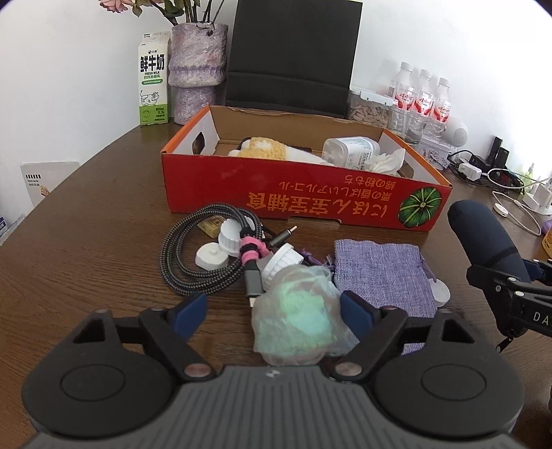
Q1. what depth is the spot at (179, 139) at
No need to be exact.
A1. 26cm

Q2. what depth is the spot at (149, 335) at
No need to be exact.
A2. 8cm

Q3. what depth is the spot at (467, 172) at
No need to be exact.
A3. 51cm

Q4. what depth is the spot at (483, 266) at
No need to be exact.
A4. 16cm

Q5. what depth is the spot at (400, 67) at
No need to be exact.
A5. 48cm

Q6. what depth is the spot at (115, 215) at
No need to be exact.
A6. 26cm

